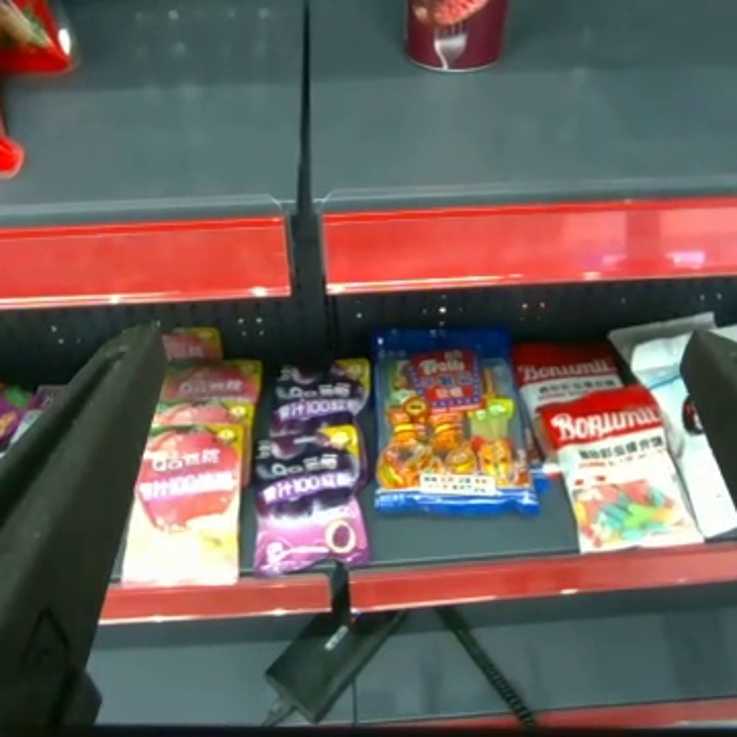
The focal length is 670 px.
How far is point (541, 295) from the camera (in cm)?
74.3
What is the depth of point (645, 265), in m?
0.33
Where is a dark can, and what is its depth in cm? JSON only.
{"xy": [449, 50], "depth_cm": 40.2}
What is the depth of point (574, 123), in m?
0.36
